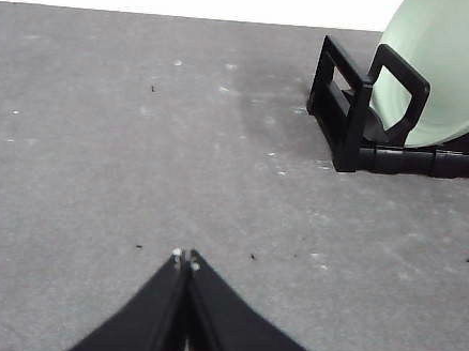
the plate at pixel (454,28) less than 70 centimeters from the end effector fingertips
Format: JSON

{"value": true}

